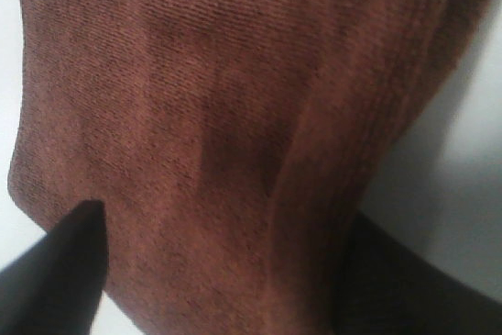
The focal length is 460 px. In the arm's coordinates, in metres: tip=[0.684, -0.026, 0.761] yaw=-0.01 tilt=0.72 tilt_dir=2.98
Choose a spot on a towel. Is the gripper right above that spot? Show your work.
Towel: pixel (218, 73)
Spot straight below the gripper: (229, 219)
Offset right in the picture ≈ -0.004 m
Offset up in the picture ≈ 0.041 m
Picture right, in the arm's axes = (cos(yaw), sin(yaw)) = (cos(-0.01), sin(-0.01)) = (1.000, -0.010)
Picture up, in the arm's axes = (-sin(yaw), cos(yaw)) = (0.010, 1.000)
Move = offset right × picture right + offset up × picture up = -0.004 × (1.000, -0.010) + 0.041 × (0.010, 1.000) = (-0.004, 0.041) m
Target = tip + move = (0.684, -0.026) + (-0.004, 0.041) = (0.680, 0.015) m
Distance to move = √((-0.004)² + 0.041²) = 0.041 m
Lined up (within 0.02 m)? 0.041 ≥ 0.02, so no
